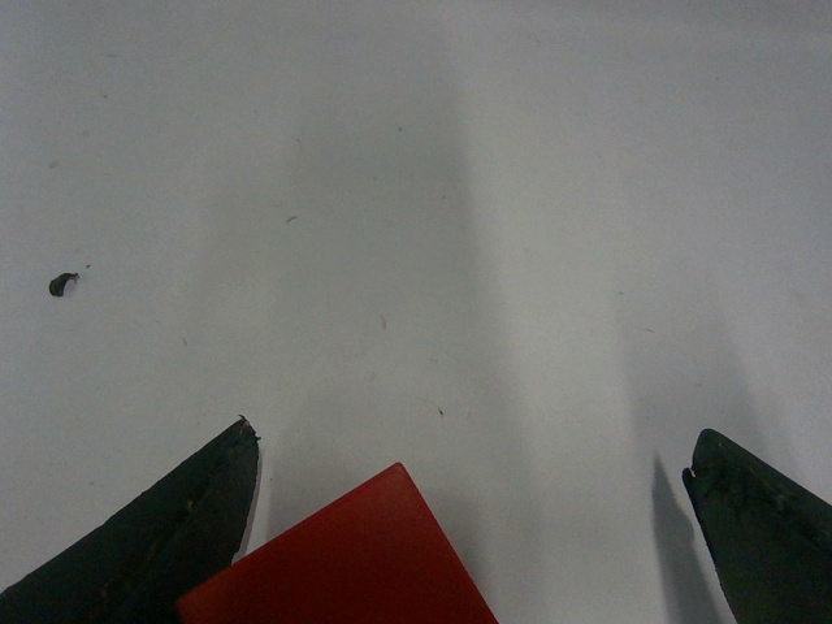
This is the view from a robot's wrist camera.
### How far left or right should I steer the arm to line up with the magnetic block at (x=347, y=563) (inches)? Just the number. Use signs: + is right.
-0.8

